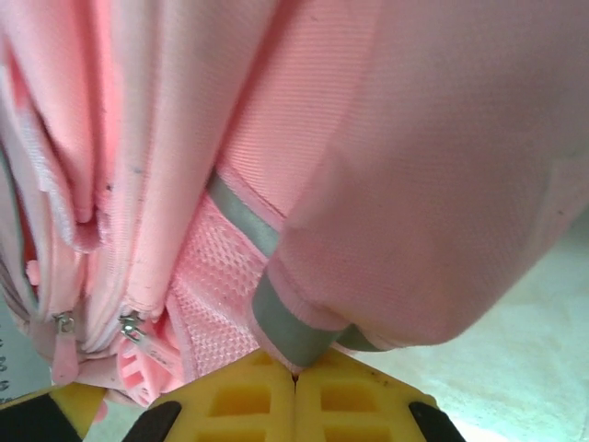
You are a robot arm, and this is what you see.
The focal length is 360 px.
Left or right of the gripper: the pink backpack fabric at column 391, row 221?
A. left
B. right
B
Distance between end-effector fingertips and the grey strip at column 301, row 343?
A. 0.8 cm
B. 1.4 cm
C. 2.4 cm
C
